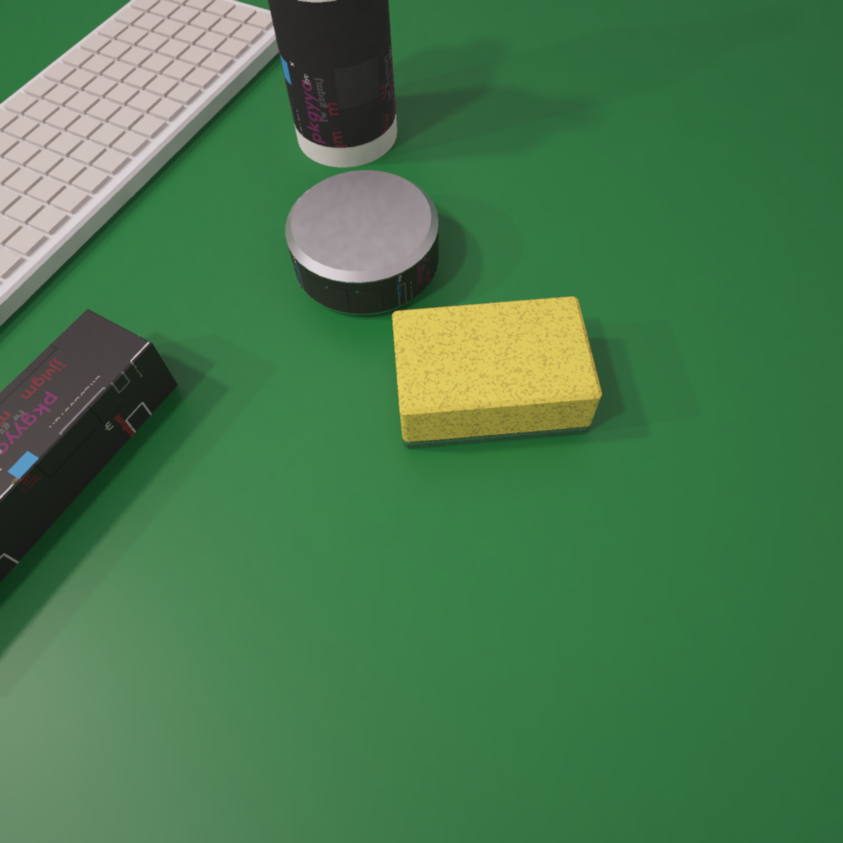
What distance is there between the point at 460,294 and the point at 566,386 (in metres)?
0.10

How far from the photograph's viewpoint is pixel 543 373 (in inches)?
12.62

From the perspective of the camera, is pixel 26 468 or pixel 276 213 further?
pixel 276 213

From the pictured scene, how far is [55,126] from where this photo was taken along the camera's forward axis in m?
0.45

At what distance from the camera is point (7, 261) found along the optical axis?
15.41 inches

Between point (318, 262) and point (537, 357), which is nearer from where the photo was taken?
point (537, 357)

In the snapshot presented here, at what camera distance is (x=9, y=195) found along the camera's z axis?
0.42m

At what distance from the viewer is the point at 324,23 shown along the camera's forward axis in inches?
14.44

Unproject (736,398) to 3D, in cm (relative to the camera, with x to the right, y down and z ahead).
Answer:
(16.2, -1.2, 35.3)

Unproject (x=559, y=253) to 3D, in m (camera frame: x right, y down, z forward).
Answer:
(0.082, -0.100, 0.406)

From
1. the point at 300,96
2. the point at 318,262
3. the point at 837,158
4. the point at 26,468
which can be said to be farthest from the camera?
the point at 837,158

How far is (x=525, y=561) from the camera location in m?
0.31

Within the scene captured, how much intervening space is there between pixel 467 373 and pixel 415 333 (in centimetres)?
3.4

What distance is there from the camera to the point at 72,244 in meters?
0.41

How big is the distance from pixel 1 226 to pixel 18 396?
149mm

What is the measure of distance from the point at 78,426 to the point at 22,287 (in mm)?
130

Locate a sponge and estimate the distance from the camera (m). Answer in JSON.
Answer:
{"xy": [494, 372], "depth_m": 0.322}

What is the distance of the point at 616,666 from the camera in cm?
28.9
